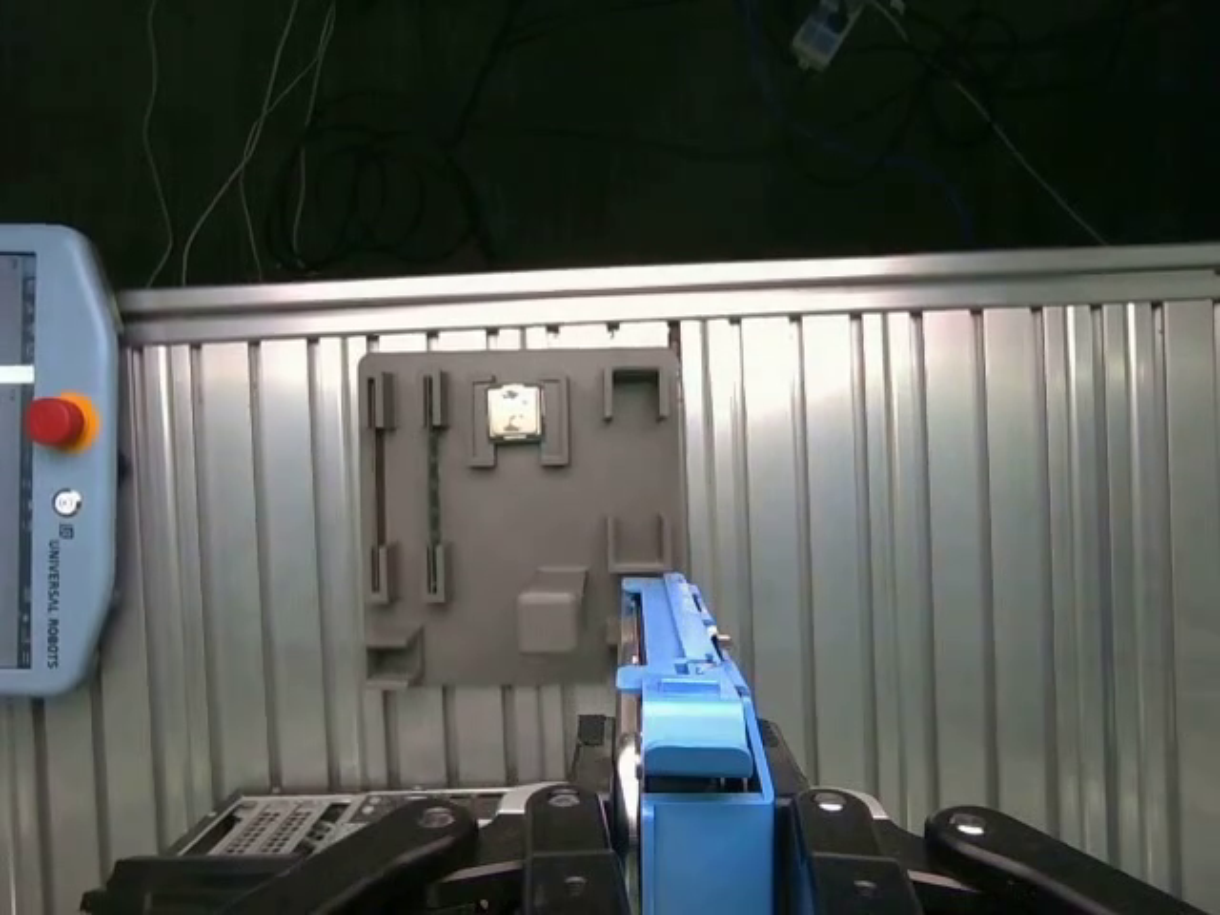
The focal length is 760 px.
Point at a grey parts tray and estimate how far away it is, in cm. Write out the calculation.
Position in the image: (523, 487)
Edges: (519, 353), (528, 683)
Size in pixels = sqrt((528 - 519)^2 + (683 - 353)^2) = 330 px
Actual size ≈ 21.5 cm
Depth = focal length * actual size / size in pixels = 760 * 21.5 / 330 = 49.5 cm
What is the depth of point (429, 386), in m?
0.471
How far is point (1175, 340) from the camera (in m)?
0.497
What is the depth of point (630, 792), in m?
0.124
